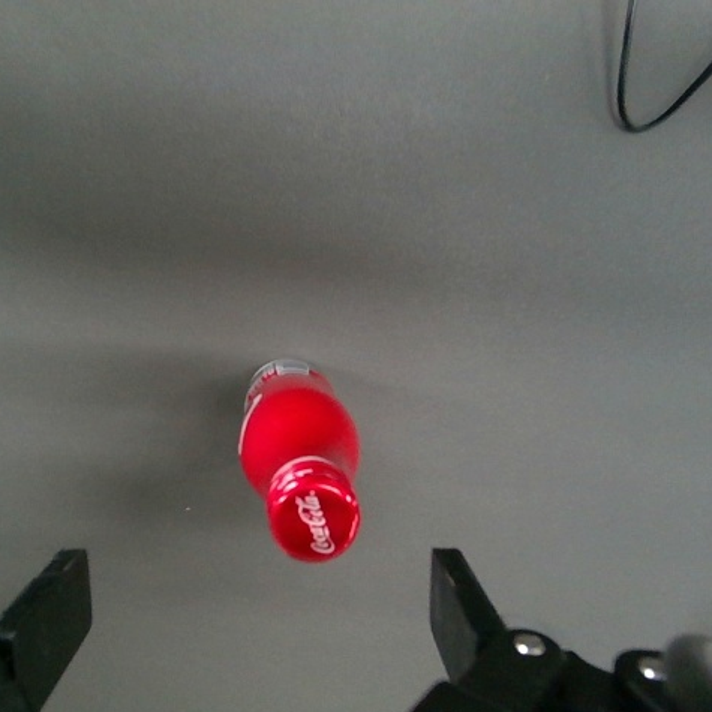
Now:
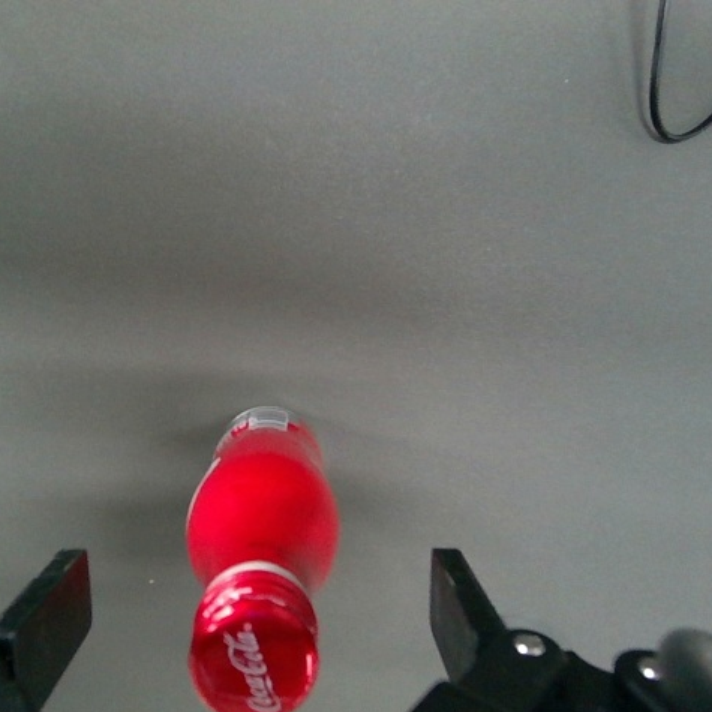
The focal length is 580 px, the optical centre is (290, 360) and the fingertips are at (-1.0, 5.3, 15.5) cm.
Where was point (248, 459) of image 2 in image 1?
[284, 394]
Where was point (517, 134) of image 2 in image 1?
[504, 123]
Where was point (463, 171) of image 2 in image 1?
[457, 156]
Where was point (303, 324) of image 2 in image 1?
[317, 288]
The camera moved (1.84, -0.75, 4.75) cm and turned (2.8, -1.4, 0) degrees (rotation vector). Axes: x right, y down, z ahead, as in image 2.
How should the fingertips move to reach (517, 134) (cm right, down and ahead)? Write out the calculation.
Match in image 1: (504, 123)
Lens distortion: small
Corrected for the turn = (504, 123) rotated by (-2.8, 1.4, 0) degrees = (516, 153)
Parallax in y = 153 − 134 = 19 px
Pixels from centre = 153 − 360 = -207 px
Depth = (focal length × move down − pixels from centre × move ahead) ÷ parallax = (580 × (-0.75) − (-207) × 4.75) ÷ 19 = (-435 − (-983.25)) ÷ 19 = 548.25 ÷ 19 = 28.9 cm
Right of the camera ≈ 11.4 cm
Down from the camera ≈ -11.4 cm
Offset = (right, down, depth) − fingertips = (11.4, -11.4, 28.9) − (-1.0, 5.3, 15.5) = (12.4, -16.7, 13.4) cm
Between the fingers? no
